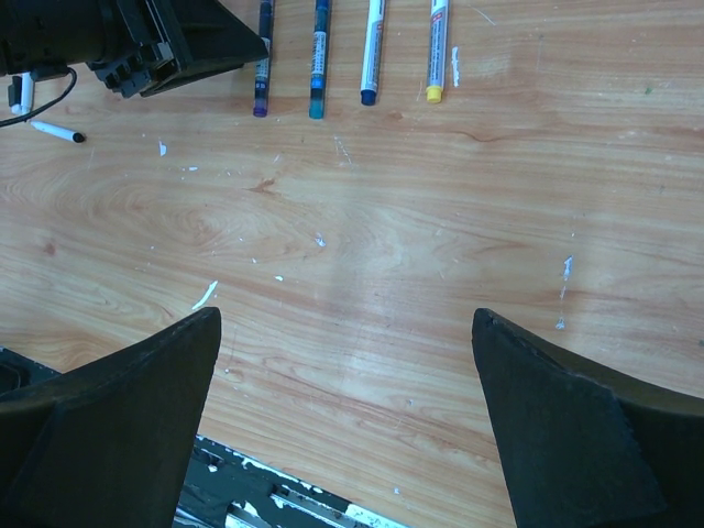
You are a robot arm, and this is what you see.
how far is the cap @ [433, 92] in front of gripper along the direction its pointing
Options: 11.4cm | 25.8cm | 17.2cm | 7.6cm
17.2cm
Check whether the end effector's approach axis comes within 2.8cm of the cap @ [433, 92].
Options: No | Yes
No
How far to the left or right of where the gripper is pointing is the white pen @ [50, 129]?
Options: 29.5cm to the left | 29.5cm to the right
29.5cm to the left
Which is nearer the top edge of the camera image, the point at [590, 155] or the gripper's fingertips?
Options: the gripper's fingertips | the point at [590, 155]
the point at [590, 155]
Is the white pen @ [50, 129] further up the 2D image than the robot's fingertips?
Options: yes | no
yes
